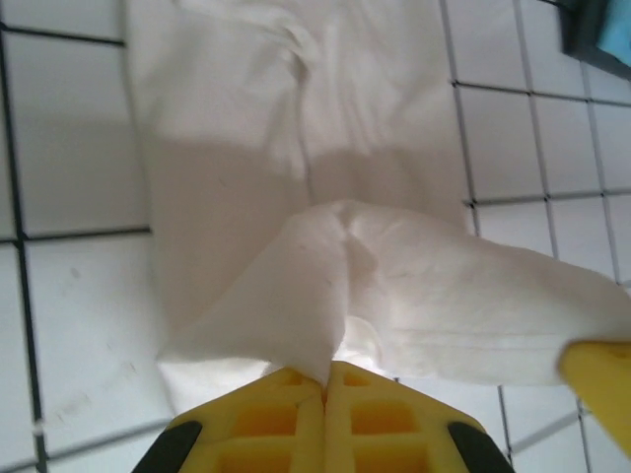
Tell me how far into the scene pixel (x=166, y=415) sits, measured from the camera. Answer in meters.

About 0.197 m from the camera.

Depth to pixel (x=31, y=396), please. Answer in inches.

6.8 in, roughly.

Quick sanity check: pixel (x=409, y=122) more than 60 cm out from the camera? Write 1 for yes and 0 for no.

0

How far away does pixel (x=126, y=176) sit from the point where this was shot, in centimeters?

Estimated at 19.9 cm.

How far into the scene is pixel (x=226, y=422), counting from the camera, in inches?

Depth: 2.5 in.

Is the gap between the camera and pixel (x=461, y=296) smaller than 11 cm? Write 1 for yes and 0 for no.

0

